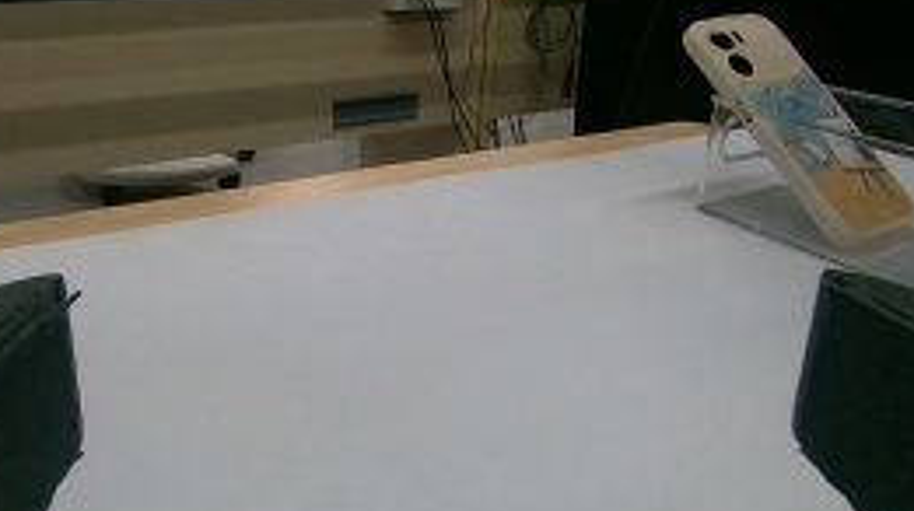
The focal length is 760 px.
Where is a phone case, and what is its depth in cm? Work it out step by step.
Pixel: (856, 201)
Edge pixels: (718, 19), (881, 234)
Size in pixels = sqrt((881 - 718)**2 + (234 - 19)**2) = 270 px
True size ~ 16.4 cm
Depth = focal length * true size / size in pixels = 760 * 16.4 / 270 = 46.2 cm
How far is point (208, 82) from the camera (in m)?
1.507
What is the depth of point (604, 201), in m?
0.507
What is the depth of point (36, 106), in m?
1.384
